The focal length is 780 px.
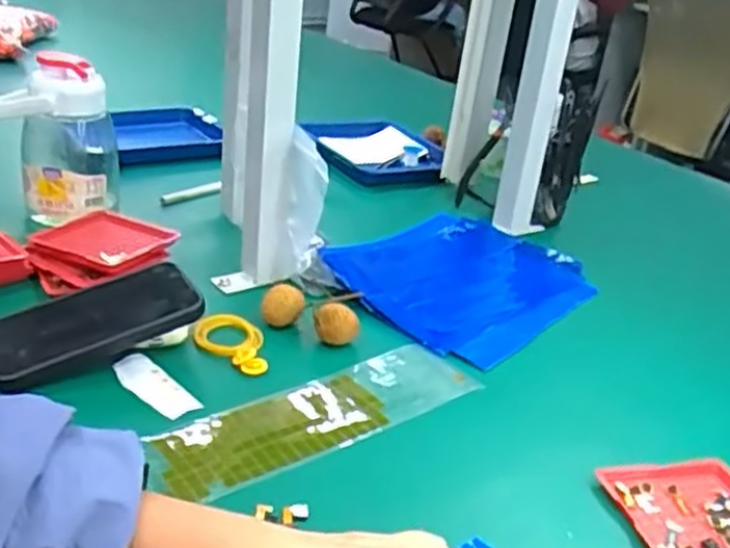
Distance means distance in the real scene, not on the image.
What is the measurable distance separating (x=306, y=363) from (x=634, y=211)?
0.617 meters

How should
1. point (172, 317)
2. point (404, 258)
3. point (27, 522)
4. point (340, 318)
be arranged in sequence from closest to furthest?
point (27, 522) < point (172, 317) < point (340, 318) < point (404, 258)

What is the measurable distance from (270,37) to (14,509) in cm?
44.7

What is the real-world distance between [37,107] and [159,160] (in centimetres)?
25.8

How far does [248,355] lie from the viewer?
1.970 ft

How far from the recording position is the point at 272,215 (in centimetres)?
69.5

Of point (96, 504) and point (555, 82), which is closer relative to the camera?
point (96, 504)

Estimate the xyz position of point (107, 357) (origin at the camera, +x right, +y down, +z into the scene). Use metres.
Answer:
(-0.190, 0.061, 0.568)

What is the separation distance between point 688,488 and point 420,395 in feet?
0.637

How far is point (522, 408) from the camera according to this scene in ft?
1.996

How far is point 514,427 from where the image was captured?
1.911 feet

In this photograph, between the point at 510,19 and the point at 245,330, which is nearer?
the point at 245,330

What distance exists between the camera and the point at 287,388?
1.933 ft

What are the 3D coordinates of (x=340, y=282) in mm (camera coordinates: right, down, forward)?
(-23, 8, 713)

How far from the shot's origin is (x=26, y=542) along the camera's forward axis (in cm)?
27.7

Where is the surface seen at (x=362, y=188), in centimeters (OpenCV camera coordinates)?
(-0.3, -10.3, 95.4)

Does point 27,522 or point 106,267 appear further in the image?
point 106,267

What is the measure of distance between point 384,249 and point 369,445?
0.294m

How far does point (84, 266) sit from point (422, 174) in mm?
476

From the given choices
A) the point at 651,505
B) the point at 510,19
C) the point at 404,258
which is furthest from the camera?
the point at 510,19

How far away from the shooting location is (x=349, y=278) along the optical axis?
722 millimetres

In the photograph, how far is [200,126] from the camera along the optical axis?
1.072 m

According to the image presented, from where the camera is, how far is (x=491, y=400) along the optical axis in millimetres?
609
